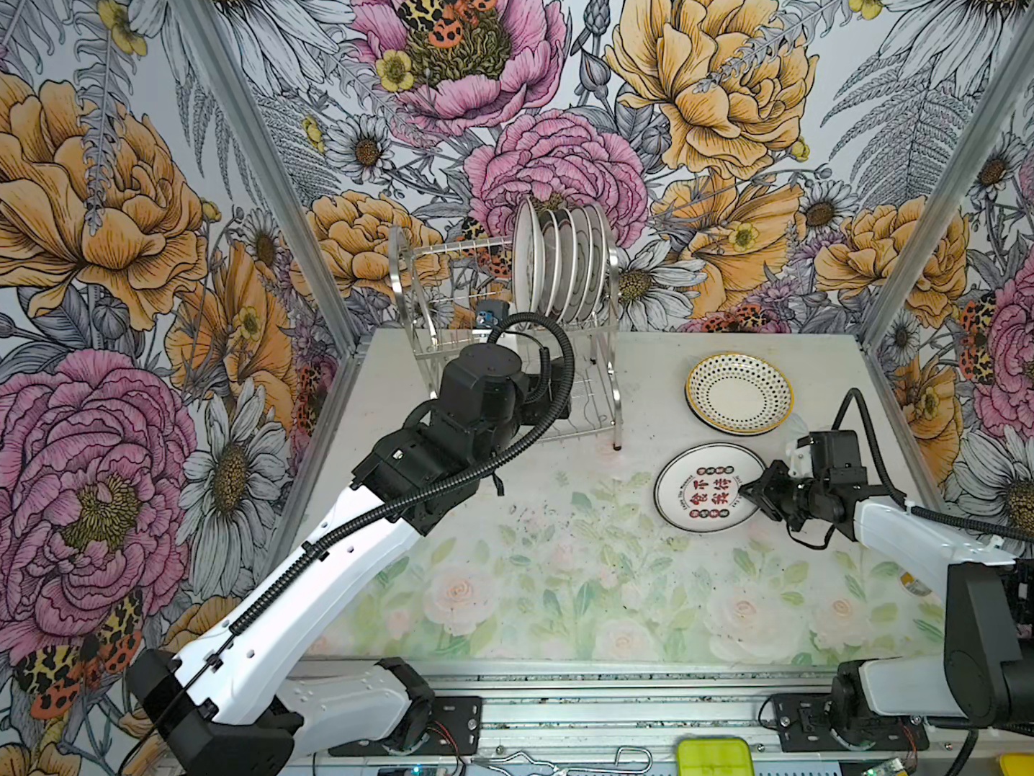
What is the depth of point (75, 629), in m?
0.606
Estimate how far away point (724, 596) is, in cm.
87.9
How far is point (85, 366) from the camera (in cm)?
61.5
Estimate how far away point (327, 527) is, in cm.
44.3
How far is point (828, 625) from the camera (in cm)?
85.1
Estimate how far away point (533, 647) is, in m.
0.827
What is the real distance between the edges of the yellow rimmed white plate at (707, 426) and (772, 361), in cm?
20.5
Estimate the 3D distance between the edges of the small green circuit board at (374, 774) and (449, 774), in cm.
10.3
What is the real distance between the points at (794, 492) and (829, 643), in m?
0.244
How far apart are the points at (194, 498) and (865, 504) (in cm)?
90.5
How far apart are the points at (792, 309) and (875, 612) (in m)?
0.649
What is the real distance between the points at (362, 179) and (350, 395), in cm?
43.7
